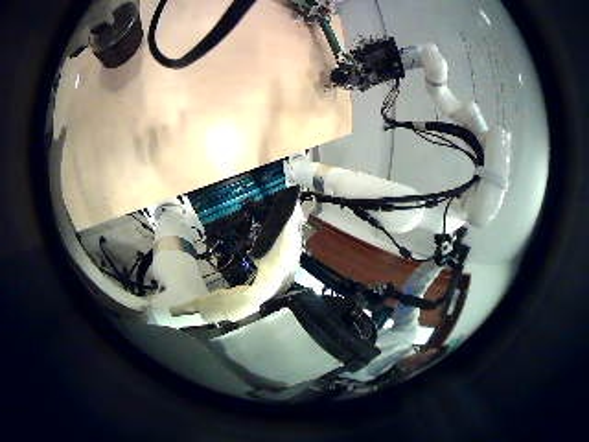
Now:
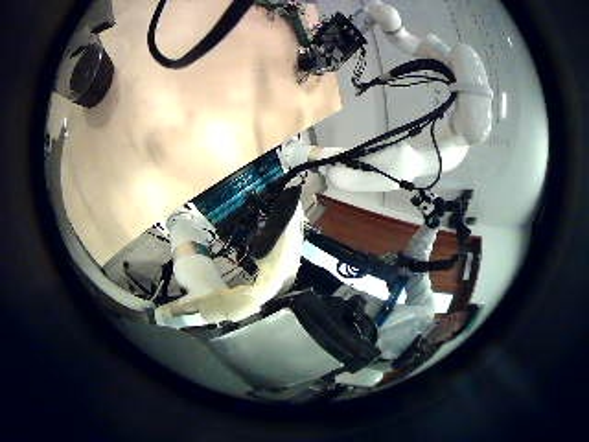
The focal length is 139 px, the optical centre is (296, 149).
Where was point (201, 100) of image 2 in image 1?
[218, 96]
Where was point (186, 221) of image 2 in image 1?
[176, 215]
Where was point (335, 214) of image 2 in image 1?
[325, 238]
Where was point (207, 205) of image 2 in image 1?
[200, 203]
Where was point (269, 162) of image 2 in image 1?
[273, 173]
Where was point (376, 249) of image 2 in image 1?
[364, 279]
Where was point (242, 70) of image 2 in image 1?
[263, 76]
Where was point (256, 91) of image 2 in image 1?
[273, 99]
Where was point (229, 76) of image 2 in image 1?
[249, 79]
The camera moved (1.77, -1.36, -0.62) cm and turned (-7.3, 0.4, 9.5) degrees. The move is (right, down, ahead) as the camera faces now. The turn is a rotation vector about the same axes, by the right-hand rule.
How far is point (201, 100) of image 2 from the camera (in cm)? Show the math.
Match in image 1: (218, 96)
Lens distortion: too large to triangulate
Depth ≈ 28.4 cm
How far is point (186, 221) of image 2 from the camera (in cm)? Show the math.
Match in image 1: (176, 215)
Lens distortion: too large to triangulate
Depth ≈ 28.8 cm
